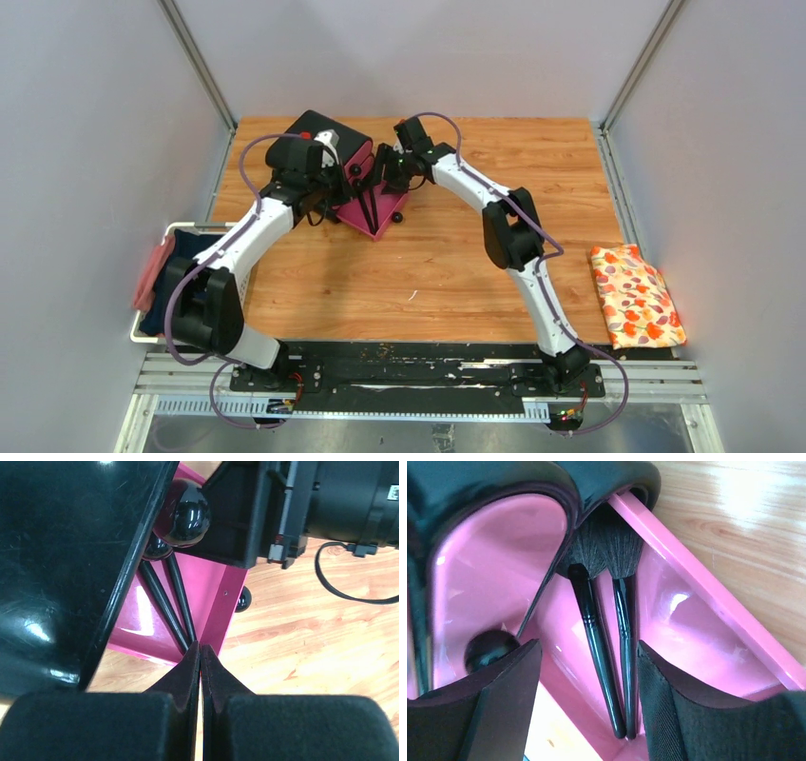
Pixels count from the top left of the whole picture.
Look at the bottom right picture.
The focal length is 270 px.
The along-axis distance from the fingertips to the brushes @ x=594, y=629 works out to 3 centimeters.
